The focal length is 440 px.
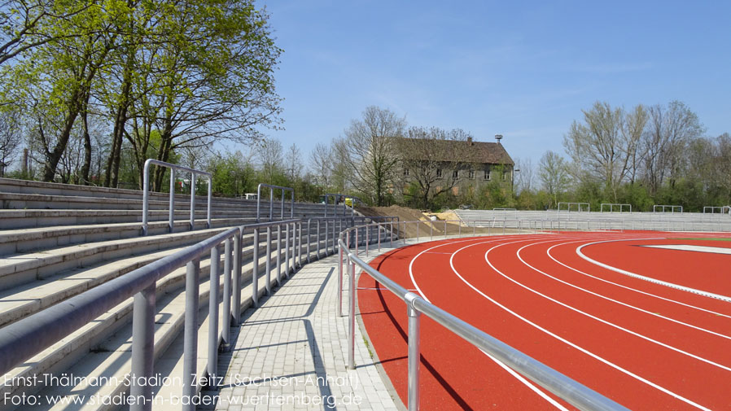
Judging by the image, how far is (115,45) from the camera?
48.5ft

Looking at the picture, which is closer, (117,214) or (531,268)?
(117,214)

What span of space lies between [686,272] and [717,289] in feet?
10.8

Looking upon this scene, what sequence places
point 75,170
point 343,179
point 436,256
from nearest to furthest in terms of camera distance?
1. point 436,256
2. point 75,170
3. point 343,179

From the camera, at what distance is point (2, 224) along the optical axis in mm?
4965

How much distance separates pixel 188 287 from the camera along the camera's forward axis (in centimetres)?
284

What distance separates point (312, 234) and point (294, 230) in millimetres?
4716

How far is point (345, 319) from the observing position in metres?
6.09

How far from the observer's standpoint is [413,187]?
47.0 metres

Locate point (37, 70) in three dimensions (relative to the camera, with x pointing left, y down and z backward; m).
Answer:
(11.18, -4.60, -14.83)

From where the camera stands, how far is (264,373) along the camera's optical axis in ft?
12.8

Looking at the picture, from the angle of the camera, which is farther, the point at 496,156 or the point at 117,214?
the point at 496,156

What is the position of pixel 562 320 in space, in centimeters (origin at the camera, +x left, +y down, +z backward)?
(-327, 191, -724)

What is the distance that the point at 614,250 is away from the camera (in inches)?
819

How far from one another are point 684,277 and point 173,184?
1410cm

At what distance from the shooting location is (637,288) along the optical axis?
10.7 metres

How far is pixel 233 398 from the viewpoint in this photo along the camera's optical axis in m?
3.40

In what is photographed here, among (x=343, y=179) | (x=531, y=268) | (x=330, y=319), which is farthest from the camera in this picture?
(x=343, y=179)

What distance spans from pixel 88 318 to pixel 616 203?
57.8 m

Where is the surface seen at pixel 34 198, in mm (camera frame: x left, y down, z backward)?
(4689, -104, -6176)

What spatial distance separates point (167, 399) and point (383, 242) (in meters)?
19.2

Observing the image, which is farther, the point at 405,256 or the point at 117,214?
the point at 405,256

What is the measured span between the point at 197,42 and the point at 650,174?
59.4 meters
